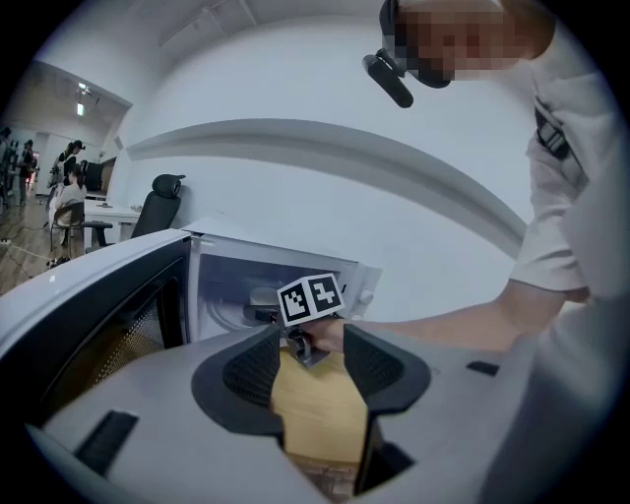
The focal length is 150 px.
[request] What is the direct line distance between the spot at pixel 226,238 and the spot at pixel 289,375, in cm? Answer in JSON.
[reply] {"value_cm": 31.6}
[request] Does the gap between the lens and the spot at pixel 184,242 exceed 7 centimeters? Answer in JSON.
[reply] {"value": true}
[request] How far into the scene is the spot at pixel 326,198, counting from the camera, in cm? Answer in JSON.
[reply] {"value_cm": 70.2}
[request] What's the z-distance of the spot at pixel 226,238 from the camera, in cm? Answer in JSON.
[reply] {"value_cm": 20.0}
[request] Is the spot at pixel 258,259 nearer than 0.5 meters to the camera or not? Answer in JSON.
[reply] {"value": true}
